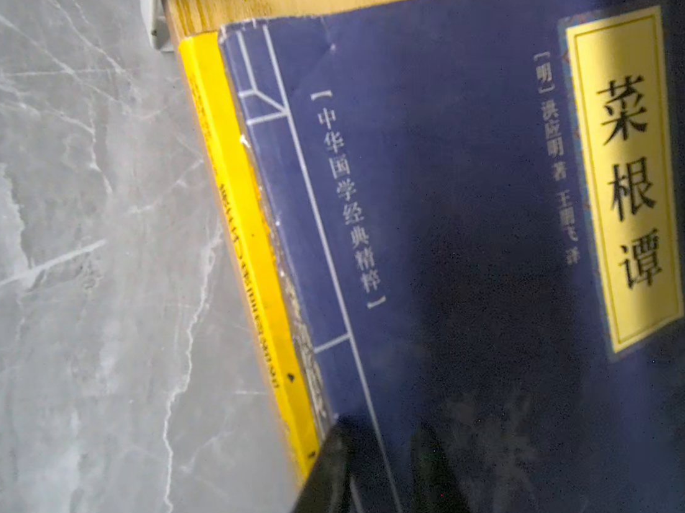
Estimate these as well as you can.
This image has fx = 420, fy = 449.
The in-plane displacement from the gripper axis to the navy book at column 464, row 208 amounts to 2.3 centimeters to the right and 4.0 centimeters up.
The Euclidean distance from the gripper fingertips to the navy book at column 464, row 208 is 5.6 centimeters.
